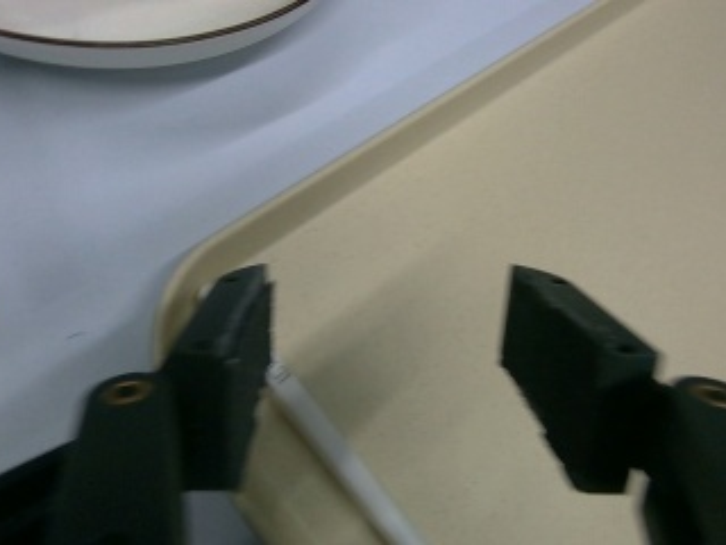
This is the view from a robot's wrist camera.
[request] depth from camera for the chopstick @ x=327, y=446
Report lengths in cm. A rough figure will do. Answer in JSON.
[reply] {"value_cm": 13}
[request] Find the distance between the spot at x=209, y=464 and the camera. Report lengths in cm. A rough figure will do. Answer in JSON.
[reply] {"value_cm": 7}
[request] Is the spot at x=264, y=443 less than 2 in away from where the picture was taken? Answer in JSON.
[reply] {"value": false}
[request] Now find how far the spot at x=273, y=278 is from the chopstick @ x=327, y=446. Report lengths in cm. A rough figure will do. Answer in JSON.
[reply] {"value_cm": 5}
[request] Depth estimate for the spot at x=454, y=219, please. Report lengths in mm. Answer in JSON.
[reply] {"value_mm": 166}
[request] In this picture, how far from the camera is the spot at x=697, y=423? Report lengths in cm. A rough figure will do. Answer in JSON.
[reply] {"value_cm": 6}
